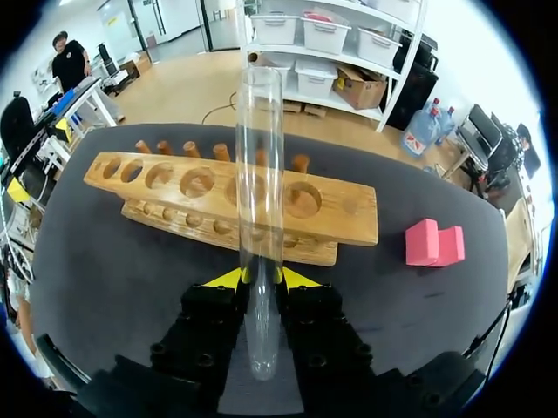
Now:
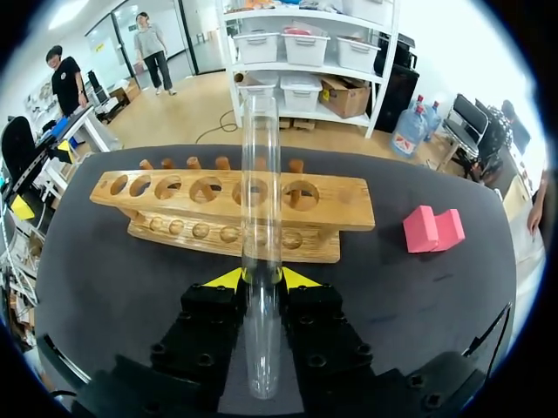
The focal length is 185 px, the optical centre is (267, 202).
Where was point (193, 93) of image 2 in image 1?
[205, 69]
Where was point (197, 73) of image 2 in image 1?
[210, 50]
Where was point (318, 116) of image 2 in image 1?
[331, 104]
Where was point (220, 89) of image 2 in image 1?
[232, 67]
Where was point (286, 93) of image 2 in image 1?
[300, 77]
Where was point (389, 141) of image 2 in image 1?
[399, 138]
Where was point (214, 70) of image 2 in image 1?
[228, 47]
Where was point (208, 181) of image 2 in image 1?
[202, 172]
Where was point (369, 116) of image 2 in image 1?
[382, 110]
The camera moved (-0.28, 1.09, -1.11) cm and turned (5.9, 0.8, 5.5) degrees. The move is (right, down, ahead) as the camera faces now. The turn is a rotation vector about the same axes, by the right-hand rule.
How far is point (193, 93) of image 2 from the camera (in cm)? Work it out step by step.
In image 1: (205, 69)
Lens distortion: too large to triangulate
Depth by eye ≈ 210.3 cm
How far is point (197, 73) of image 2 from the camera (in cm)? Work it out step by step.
In image 1: (210, 50)
Lens distortion: too large to triangulate
Depth by eye ≈ 257.4 cm
